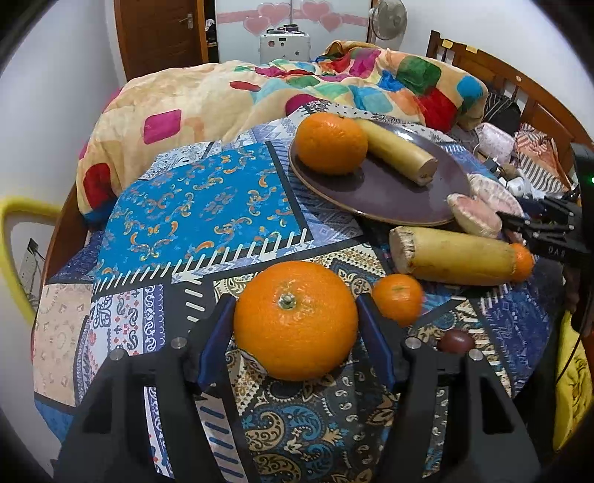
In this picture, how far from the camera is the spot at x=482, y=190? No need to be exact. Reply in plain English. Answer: The z-distance from the camera to the spot at x=482, y=190 is 0.20 m.
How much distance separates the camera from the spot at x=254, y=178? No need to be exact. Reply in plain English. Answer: Along the camera's viewing axis, the spot at x=254, y=178 is 0.22 m out.
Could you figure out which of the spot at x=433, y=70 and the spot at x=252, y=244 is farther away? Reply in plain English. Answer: From the camera's viewpoint, the farther of the spot at x=433, y=70 and the spot at x=252, y=244 is the spot at x=433, y=70.
